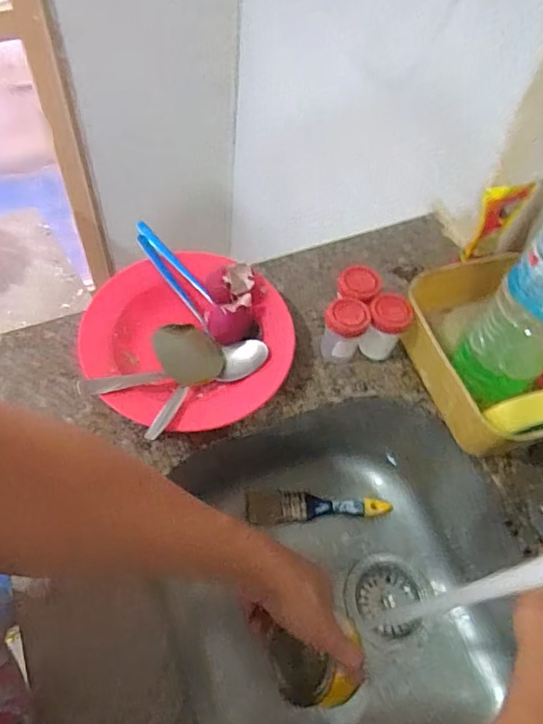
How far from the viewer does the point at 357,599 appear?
0.645 m

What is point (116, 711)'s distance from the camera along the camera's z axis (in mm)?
388

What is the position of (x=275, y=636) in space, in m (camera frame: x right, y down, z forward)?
(0.003, 0.247, 0.462)

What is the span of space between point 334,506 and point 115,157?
1.030 metres

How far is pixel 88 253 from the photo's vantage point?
142.3 centimetres

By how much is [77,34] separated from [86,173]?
13.12 inches

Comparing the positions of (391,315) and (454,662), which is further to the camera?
(454,662)

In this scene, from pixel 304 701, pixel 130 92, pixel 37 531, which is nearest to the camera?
pixel 37 531

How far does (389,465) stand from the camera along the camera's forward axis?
0.694 metres

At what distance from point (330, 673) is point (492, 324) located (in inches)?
13.38

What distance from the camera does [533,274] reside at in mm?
429

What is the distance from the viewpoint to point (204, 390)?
0.519 meters

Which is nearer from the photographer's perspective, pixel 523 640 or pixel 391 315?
pixel 523 640

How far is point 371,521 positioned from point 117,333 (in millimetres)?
404

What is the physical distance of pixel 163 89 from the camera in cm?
114.4

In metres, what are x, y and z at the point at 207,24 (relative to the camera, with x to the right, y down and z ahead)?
(-0.128, -0.665, 1.025)

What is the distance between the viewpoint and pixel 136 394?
49.7 cm

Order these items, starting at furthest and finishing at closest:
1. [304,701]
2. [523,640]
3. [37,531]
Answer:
[304,701] > [523,640] > [37,531]

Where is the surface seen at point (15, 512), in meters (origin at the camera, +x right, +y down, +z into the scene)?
(-0.143, 0.084, 0.277)

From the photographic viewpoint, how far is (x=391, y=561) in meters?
0.666

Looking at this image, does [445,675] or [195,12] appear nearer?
[445,675]

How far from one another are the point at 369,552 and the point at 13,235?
839 mm

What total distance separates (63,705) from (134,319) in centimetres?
34.8
